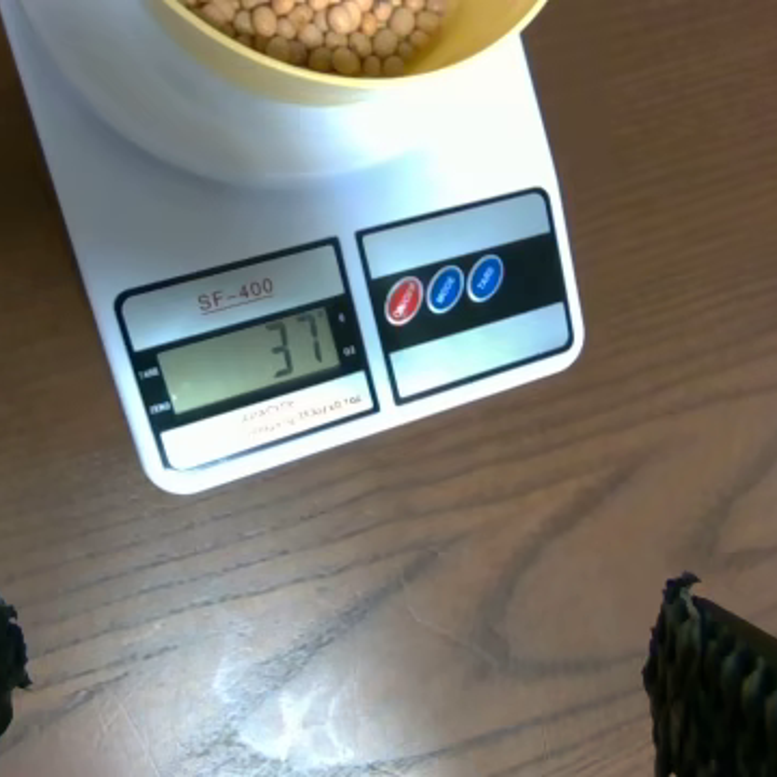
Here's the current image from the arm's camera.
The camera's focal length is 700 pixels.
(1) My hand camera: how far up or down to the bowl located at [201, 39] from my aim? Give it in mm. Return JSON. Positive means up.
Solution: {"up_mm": 74}
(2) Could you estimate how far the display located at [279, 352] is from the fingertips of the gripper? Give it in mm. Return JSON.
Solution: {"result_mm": 124}
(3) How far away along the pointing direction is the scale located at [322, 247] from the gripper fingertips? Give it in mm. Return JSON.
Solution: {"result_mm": 136}
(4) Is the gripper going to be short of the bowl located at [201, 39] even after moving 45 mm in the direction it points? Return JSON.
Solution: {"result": true}
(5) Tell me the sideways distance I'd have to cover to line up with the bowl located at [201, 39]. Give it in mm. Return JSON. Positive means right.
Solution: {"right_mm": -28}
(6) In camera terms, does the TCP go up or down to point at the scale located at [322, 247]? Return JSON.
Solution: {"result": "up"}
